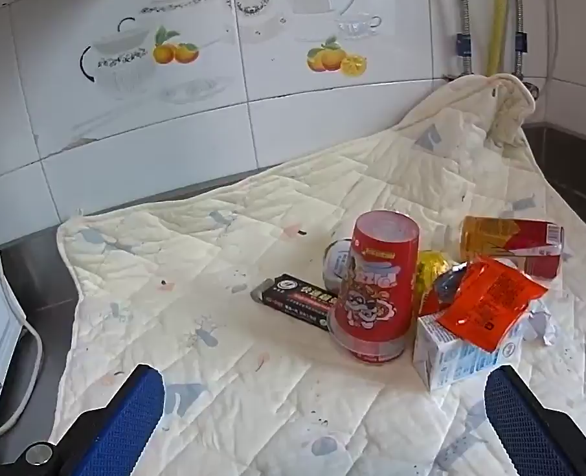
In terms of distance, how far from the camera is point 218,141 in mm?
582

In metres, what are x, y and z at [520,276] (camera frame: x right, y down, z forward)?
(0.223, 0.037, 0.348)

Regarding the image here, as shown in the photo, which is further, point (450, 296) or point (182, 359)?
point (182, 359)

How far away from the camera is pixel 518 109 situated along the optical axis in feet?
1.66

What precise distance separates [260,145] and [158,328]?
309mm

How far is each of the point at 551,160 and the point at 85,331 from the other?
0.94 metres

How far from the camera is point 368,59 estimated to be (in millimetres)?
591

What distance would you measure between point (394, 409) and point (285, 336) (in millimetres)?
155

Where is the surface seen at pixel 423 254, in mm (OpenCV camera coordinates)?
(134, 16, 398)

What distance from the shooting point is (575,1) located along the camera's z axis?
545 millimetres

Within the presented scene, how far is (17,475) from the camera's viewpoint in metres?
0.06

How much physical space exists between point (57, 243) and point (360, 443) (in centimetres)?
49.3

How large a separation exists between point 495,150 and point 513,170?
48mm

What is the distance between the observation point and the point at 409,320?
359 millimetres

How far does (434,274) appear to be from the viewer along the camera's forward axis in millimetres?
371

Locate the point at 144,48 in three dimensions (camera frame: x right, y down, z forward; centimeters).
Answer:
(-21.1, -26.5, 48.8)

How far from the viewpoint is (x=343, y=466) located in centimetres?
29.1

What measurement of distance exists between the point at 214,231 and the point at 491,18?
0.63 meters

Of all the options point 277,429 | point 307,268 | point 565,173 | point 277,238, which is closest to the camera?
point 277,429

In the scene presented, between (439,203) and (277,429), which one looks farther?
(439,203)

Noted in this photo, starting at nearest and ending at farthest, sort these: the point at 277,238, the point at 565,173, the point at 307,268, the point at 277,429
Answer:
the point at 277,429
the point at 307,268
the point at 277,238
the point at 565,173

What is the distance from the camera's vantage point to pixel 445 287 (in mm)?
351

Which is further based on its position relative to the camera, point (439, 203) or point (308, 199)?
point (308, 199)
